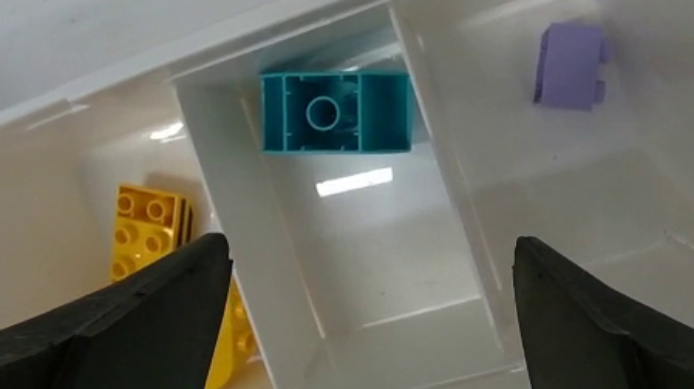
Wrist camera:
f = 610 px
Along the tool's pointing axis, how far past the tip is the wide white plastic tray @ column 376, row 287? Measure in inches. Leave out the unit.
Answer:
2.4
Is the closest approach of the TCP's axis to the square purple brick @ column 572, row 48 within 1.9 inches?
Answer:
no
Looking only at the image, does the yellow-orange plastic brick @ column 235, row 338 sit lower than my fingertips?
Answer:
yes
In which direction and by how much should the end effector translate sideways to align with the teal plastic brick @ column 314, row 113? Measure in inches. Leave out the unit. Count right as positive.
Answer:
-1.0
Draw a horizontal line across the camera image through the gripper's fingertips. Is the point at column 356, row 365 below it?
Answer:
yes
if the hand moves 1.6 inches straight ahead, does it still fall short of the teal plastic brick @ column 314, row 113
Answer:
yes
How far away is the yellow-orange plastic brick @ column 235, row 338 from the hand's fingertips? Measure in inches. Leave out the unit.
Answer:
5.7
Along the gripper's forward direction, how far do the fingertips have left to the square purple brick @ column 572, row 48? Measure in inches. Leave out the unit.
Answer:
4.0
